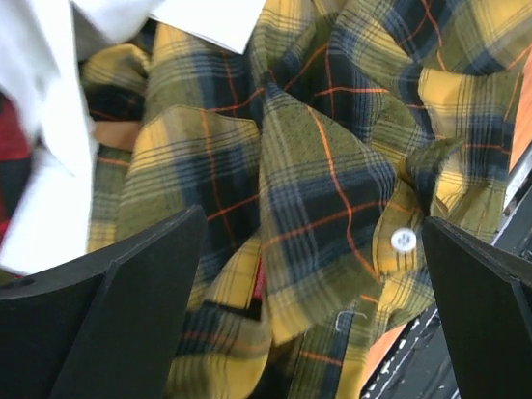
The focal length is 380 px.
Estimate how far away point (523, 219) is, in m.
0.347
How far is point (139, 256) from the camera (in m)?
0.095
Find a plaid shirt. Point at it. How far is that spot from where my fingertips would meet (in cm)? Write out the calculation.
Where the fingertips would meet: pixel (312, 220), depth: about 14.9 cm
Plaid shirt: pixel (360, 121), depth: about 23.0 cm
Forward = object depth - fingertip depth = 23.0 - 14.9 = 8.1 cm
Right of the fingertips: about 2.9 cm
Down from the fingertips: about -5.0 cm
Straight-line distance = sqrt(forward^2 + right^2 + down^2) = sqrt(8.1^2 + 2.9^2 + (-5.0)^2) = 10.0 cm
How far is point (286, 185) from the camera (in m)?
0.194
